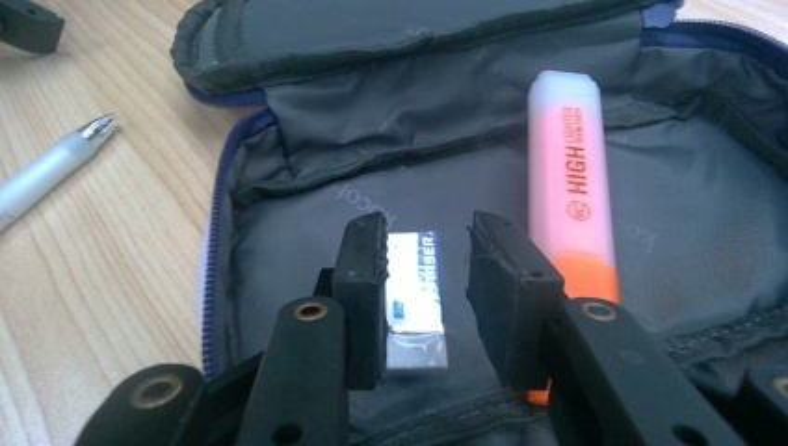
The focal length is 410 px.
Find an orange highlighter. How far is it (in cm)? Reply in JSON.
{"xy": [569, 227], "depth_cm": 12.2}
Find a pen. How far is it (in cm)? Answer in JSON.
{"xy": [25, 188], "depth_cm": 15.1}
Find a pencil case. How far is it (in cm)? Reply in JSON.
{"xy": [381, 86], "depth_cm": 15.7}
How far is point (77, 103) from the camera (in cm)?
18.4
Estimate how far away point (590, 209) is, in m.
0.12
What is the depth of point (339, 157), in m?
0.16
